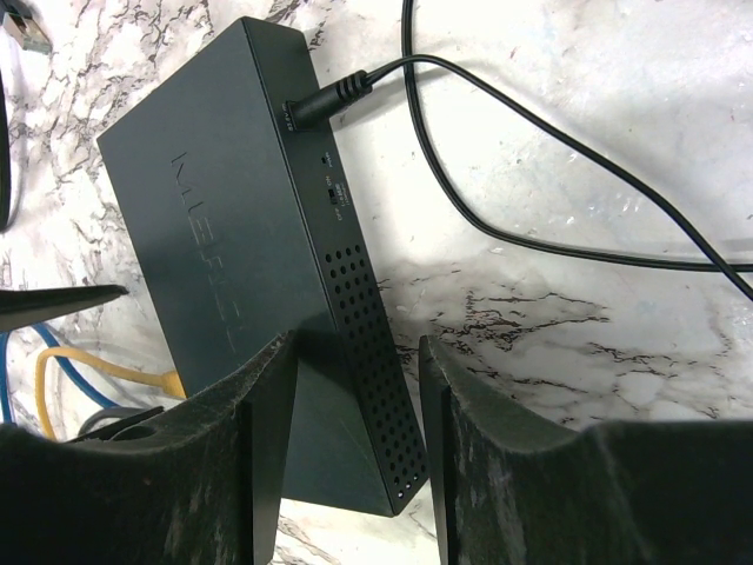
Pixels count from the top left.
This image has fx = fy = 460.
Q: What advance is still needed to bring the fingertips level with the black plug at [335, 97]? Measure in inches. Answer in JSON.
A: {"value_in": 2}
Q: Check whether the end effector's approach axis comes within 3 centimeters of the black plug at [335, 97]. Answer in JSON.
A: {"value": false}
